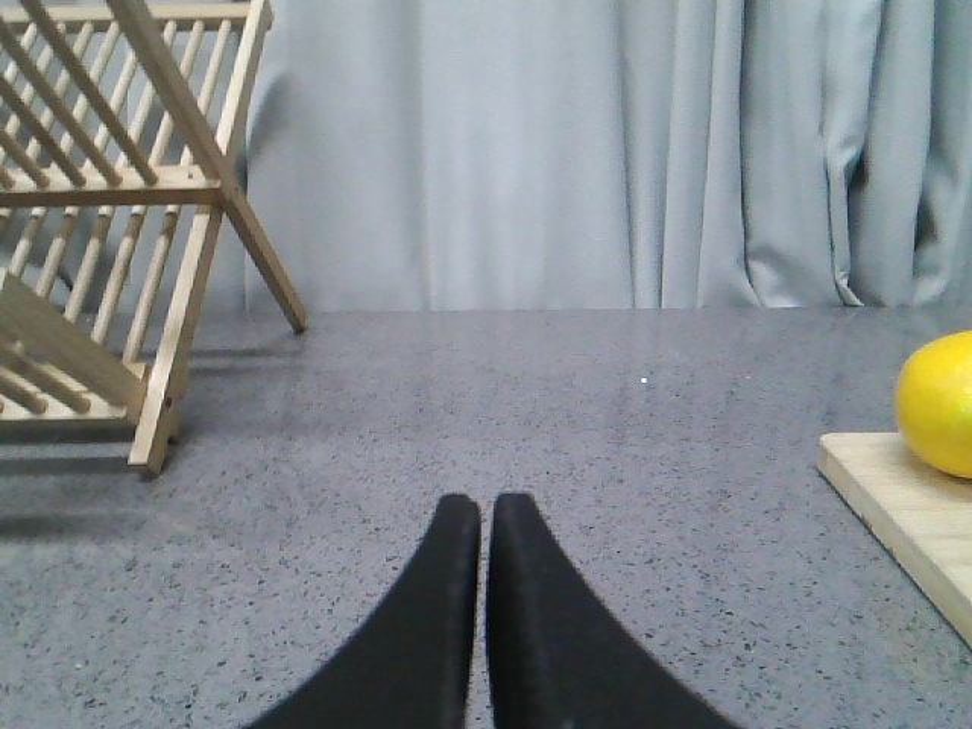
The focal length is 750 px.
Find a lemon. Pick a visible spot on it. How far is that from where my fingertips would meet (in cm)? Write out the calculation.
Where the fingertips would meet: pixel (484, 547), depth ~ 11.6 cm
Lemon: pixel (933, 394), depth ~ 31.4 cm
Forward = object depth - fingertip depth = 31.4 - 11.6 = 19.8 cm
Right of the fingertips ~ 18.6 cm
Down from the fingertips ~ -0.8 cm
Straight-line distance = sqrt(forward**2 + right**2 + down**2) = sqrt(19.8**2 + 18.6**2 + (-0.8)**2) = 27.2 cm
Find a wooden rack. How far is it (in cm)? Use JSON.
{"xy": [126, 91], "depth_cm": 56.5}
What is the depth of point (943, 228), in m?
0.67
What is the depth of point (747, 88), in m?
0.65
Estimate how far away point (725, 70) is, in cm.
63.2
